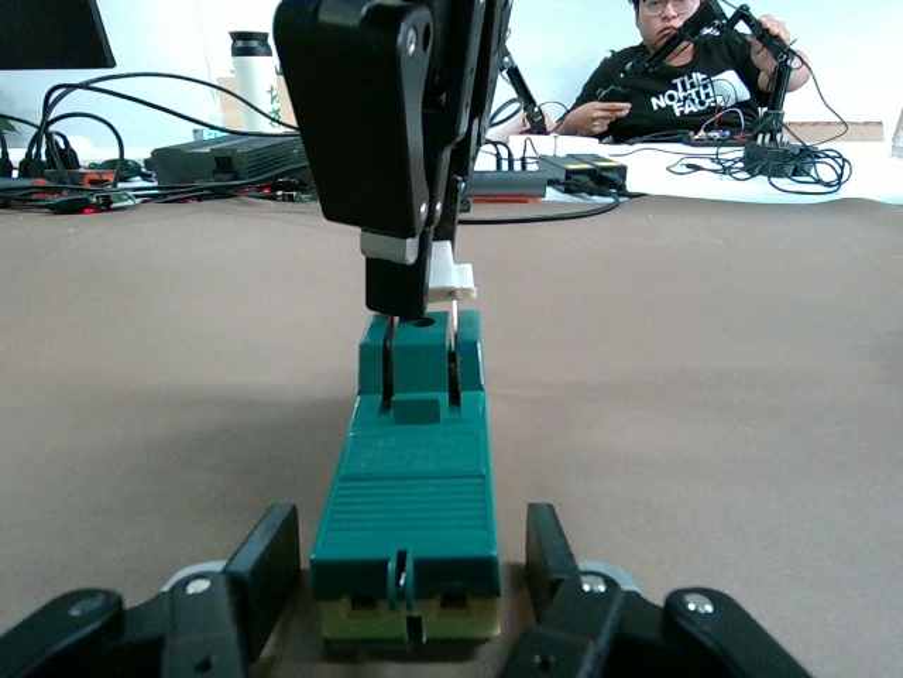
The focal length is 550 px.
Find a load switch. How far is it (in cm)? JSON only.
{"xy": [411, 495], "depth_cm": 14.0}
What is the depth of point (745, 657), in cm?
9.0
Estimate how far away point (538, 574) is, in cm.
13.5
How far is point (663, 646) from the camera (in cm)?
10.1
